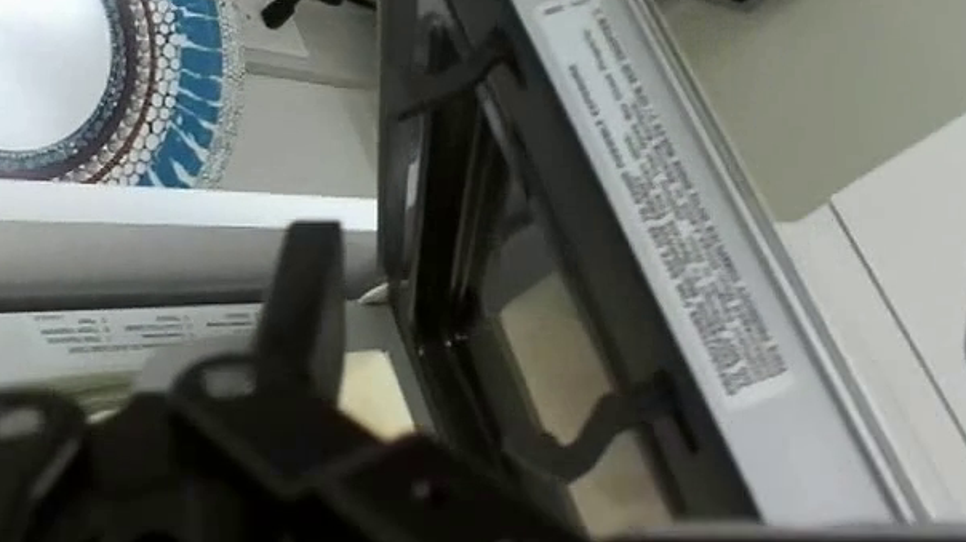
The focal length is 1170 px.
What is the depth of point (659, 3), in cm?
142.7
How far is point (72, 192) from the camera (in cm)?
48.0
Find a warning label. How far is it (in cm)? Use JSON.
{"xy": [654, 191], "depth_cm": 25.2}
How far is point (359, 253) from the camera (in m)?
0.597
